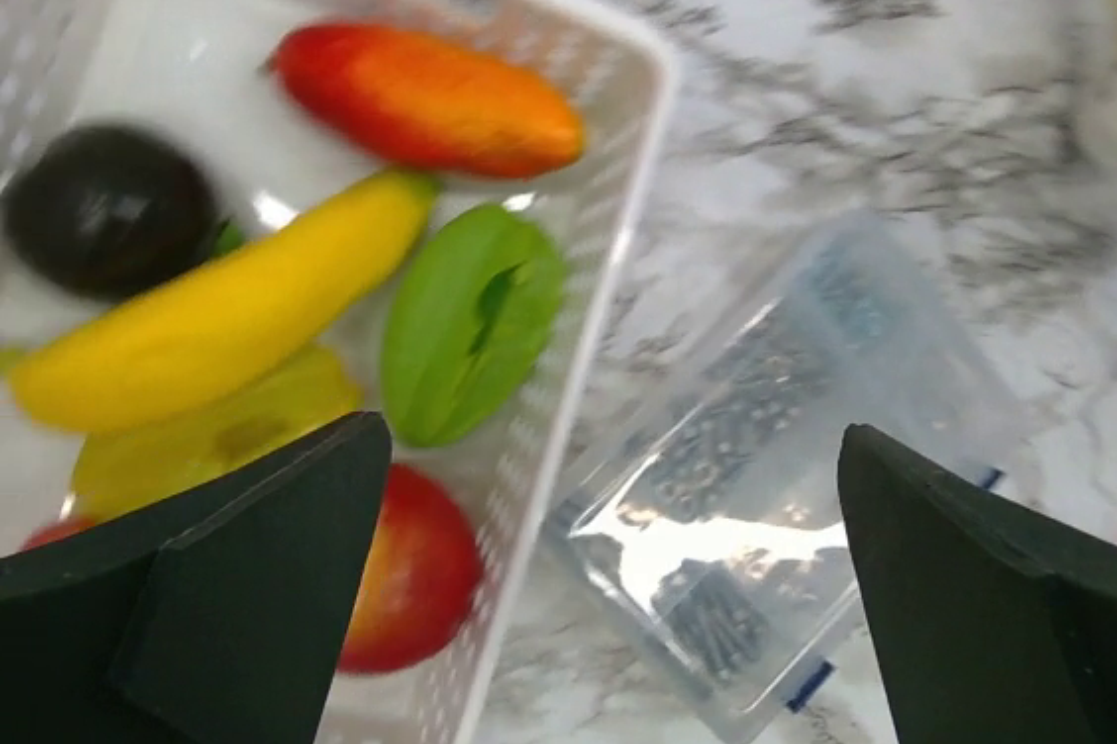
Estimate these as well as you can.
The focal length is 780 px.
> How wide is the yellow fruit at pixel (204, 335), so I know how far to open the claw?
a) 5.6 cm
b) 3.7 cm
b
